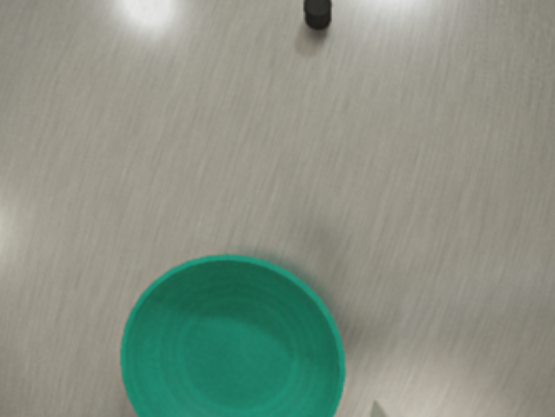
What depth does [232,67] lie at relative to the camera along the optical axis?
25.9cm

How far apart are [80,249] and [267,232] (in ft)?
0.405

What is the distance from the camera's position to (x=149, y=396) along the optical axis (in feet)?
0.745

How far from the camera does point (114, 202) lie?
26.0 centimetres

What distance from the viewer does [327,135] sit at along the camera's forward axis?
0.251 meters

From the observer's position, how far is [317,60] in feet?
0.834

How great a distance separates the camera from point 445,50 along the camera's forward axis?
0.812ft

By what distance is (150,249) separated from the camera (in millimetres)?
256

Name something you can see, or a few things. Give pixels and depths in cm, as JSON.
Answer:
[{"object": "cap", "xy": [317, 10], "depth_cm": 23.6}, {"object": "bowl", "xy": [232, 362], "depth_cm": 24.3}]

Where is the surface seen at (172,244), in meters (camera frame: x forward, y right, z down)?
(0.255, -0.063, 0.022)

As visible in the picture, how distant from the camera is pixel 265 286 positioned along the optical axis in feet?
0.767

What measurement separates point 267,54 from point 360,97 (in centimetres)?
6.3

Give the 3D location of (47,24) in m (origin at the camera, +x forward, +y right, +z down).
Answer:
(0.275, -0.169, -0.145)
